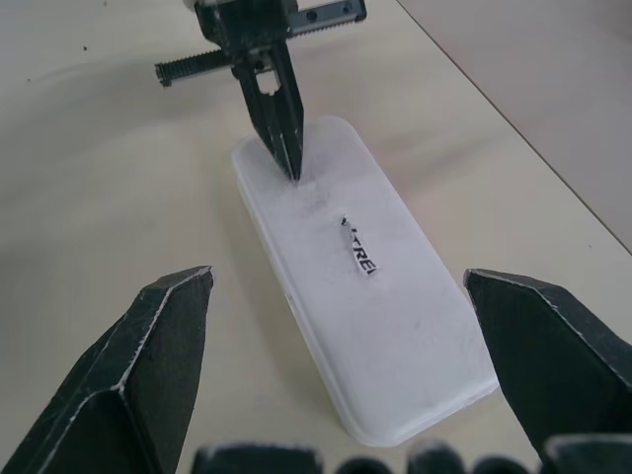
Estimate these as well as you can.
Q: Farther one, the spot at pixel 207,239 or the case at 364,286?
A: The spot at pixel 207,239
Q: Find the depth of the spot at pixel 544,370.
A: About 7.1 cm
Q: Is it the case that the spot at pixel 450,404 is closer to the camera than the spot at pixel 338,205? (Y/N)
A: Y
Q: How far back from the lens is the spot at pixel 300,278?
A: About 20.9 cm
Q: How far is the spot at pixel 347,118 located from the case at 364,286?
A: About 13.8 cm
Q: Would the spot at pixel 347,118 be more than 50 cm from the camera in this shot? (Y/N)
A: N
Q: Let me know the depth of the spot at pixel 374,382.
A: About 18.5 cm
